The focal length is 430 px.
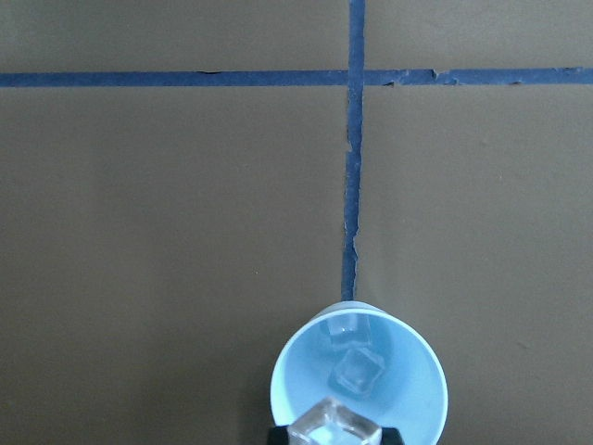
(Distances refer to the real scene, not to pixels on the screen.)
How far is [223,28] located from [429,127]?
148mm

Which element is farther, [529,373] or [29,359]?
[29,359]

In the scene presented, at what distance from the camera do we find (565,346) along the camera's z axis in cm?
25.8

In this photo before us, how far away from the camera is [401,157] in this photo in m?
0.27

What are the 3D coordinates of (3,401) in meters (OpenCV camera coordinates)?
(-0.204, 0.125, 0.294)

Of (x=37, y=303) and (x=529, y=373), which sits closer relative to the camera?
(x=529, y=373)

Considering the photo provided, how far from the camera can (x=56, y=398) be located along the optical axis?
0.29 metres

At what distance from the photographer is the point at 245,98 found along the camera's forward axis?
11.00 inches

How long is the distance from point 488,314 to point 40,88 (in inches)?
13.05

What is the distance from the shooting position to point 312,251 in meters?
0.27

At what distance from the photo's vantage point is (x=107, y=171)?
0.29m

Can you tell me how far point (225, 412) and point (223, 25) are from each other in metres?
0.25

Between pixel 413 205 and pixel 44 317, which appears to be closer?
pixel 413 205

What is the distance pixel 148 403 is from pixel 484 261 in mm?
235

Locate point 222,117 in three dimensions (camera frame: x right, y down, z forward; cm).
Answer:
(-4.9, -6.8, 28.1)

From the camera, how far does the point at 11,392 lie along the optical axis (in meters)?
0.29

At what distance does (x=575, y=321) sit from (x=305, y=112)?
0.21 meters

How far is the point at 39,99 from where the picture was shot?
0.29 metres

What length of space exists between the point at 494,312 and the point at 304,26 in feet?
0.71

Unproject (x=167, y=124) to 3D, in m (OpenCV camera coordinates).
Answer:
(-0.087, -0.064, 0.285)

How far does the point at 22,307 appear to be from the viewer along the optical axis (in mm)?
294
